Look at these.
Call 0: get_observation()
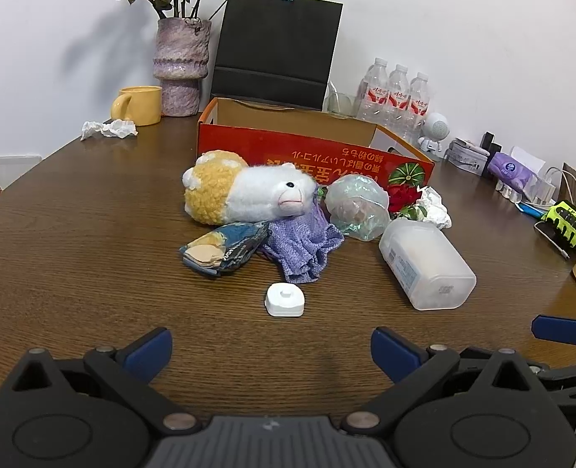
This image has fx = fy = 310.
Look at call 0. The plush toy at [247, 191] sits 26.5 centimeters from the camera.
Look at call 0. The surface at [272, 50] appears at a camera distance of 60.6 centimeters.
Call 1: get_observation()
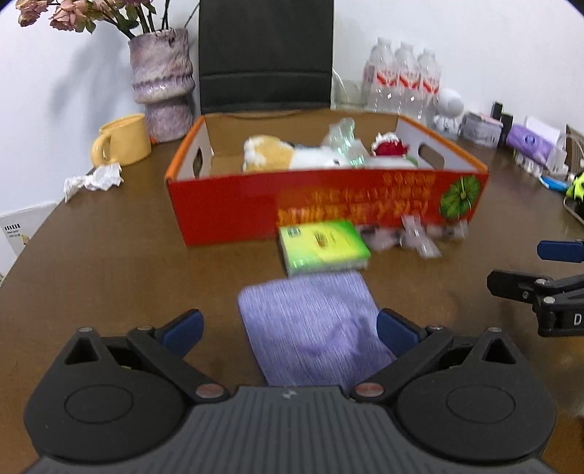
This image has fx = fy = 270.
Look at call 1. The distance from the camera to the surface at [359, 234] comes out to 25.1 centimeters.
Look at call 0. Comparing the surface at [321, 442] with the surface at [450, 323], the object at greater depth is the surface at [450, 323].
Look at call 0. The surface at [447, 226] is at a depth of 38.5 centimeters.
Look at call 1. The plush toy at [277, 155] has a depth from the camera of 27.7 centimeters.
